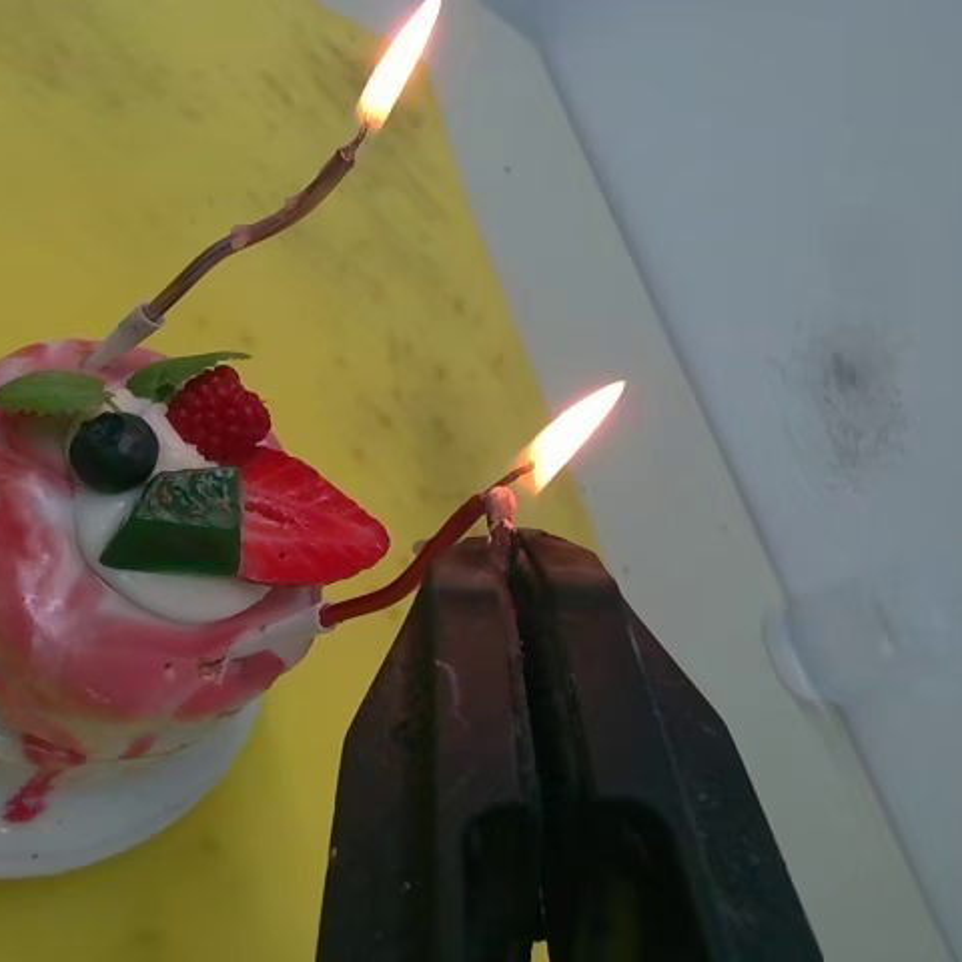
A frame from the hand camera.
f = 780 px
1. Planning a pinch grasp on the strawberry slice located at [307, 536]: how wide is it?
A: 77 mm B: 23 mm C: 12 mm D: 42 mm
B
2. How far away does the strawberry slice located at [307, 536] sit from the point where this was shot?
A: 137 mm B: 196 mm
A
